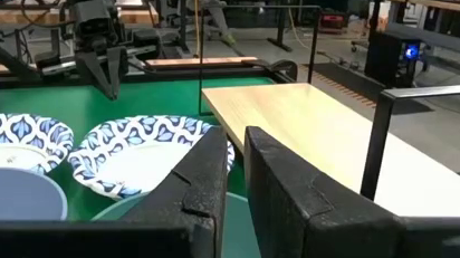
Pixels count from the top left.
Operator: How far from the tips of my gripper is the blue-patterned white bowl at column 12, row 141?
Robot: 0.44 meters
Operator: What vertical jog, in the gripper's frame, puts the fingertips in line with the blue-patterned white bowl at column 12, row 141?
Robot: 0.18 meters down
